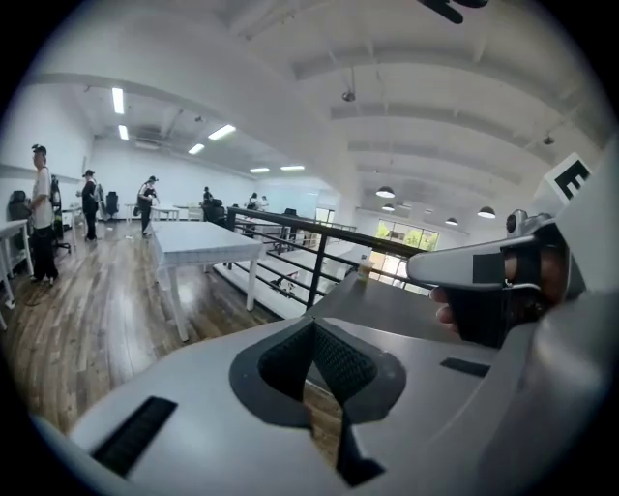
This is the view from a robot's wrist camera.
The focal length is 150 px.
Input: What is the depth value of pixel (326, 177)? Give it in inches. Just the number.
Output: 154.6
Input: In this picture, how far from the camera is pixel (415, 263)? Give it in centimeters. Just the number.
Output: 11.6
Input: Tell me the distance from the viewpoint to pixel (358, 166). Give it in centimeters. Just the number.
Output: 532.8
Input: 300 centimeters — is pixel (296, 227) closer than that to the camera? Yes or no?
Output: yes
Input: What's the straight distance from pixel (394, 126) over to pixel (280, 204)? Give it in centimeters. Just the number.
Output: 486.3
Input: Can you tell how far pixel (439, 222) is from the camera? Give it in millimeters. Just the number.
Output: 5292
